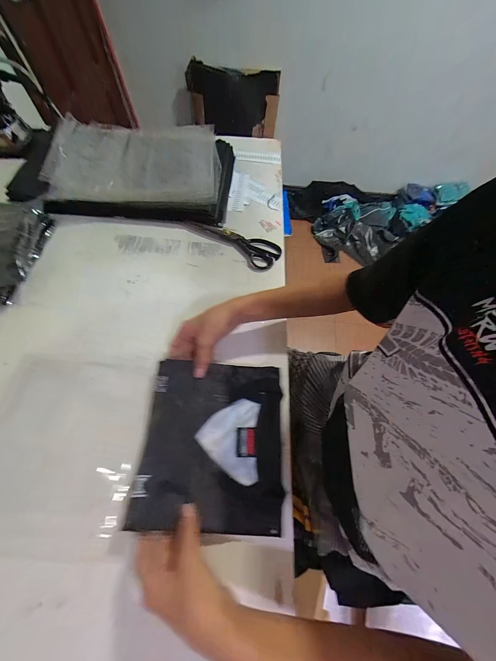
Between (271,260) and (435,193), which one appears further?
(435,193)

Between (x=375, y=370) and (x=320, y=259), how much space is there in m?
1.502

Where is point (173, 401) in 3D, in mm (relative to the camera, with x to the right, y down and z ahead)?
(-117, 113, 395)

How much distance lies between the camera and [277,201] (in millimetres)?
635

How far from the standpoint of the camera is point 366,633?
254 millimetres

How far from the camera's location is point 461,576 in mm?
197

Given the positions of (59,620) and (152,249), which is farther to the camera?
(152,249)

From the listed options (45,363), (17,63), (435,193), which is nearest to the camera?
(45,363)

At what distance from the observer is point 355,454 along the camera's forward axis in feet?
1.082

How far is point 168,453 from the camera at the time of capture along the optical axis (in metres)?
0.364

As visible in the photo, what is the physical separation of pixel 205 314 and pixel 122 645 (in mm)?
421

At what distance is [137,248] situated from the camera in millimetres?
564

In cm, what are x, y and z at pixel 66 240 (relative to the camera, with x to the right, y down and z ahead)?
(-39.8, -19.8, 54.9)

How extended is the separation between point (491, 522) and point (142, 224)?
2.325 feet

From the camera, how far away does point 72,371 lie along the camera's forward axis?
430 millimetres

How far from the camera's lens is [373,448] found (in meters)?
0.311

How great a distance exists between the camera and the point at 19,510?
0.348 meters

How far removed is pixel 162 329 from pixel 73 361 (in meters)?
0.157

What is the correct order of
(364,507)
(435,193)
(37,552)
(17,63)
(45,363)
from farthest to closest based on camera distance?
(435,193)
(17,63)
(45,363)
(37,552)
(364,507)

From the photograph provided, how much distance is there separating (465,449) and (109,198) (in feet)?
2.388

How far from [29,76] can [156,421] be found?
1011 mm

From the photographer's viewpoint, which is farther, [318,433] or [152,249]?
[152,249]

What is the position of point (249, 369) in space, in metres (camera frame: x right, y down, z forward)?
(0.002, 0.068, 0.435)
